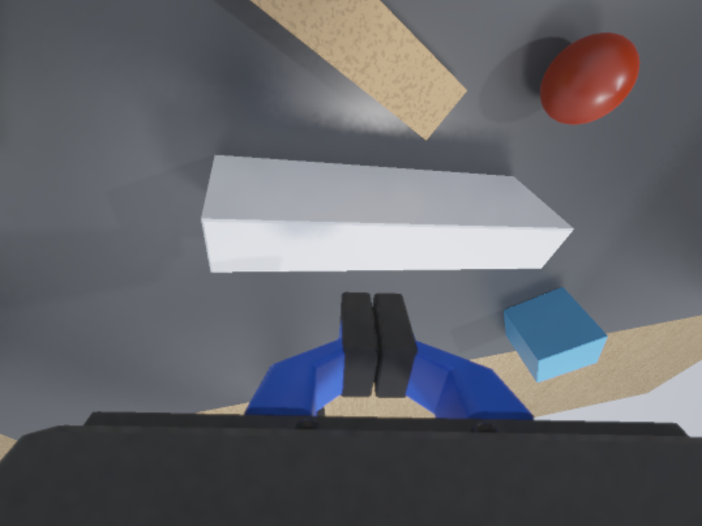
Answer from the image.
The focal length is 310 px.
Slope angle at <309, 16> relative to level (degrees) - 0°
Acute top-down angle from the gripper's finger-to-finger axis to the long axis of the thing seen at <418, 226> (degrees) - 7°
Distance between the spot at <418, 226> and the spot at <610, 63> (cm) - 10 cm
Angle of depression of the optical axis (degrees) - 45°
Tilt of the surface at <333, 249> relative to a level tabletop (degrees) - 0°
